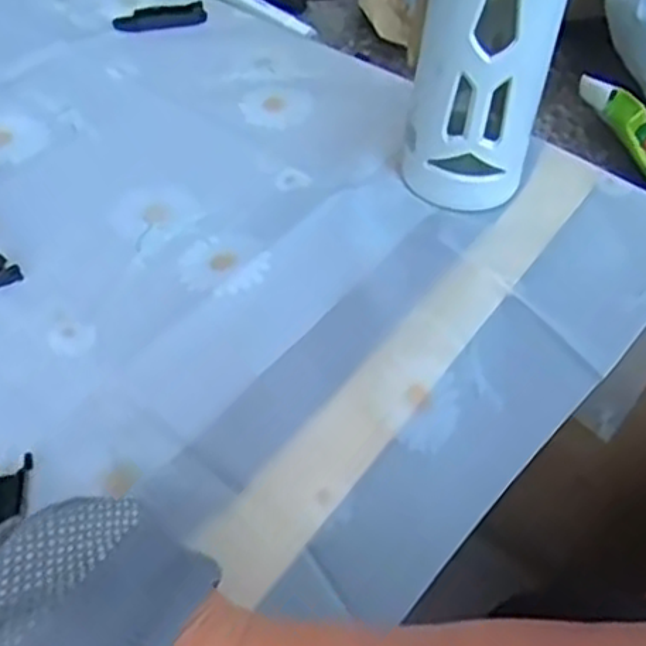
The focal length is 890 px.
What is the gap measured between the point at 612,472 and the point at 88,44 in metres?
0.559

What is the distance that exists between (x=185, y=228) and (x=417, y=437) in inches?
7.04

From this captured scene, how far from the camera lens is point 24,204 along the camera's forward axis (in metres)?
0.494

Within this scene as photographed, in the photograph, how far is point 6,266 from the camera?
1.491 feet

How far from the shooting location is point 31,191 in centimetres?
50.2

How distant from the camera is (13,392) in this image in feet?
1.337

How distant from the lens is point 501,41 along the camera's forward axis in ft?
1.436

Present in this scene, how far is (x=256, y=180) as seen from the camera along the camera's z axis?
522 millimetres

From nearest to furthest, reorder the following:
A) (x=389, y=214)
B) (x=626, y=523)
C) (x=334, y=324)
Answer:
(x=334, y=324) → (x=389, y=214) → (x=626, y=523)

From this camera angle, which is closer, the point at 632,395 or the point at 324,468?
the point at 324,468

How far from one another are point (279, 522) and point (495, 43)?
25.4 cm

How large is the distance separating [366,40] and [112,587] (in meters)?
0.632

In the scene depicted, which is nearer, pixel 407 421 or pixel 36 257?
pixel 407 421

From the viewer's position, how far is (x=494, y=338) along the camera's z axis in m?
0.455

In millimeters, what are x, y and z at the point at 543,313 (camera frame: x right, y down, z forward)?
(115, -5, 464)

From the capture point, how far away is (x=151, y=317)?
44.1cm

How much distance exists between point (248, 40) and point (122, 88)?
0.359 feet

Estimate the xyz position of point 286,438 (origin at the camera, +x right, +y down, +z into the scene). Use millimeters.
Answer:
(-16, 50, 394)

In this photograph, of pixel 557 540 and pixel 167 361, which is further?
pixel 557 540

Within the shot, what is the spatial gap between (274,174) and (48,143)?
0.446 feet

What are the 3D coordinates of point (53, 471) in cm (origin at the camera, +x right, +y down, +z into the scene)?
(-11.2, 6.1, 38.1)

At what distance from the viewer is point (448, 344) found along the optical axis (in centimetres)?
44.5

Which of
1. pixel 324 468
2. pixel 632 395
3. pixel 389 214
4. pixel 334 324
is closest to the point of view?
pixel 324 468
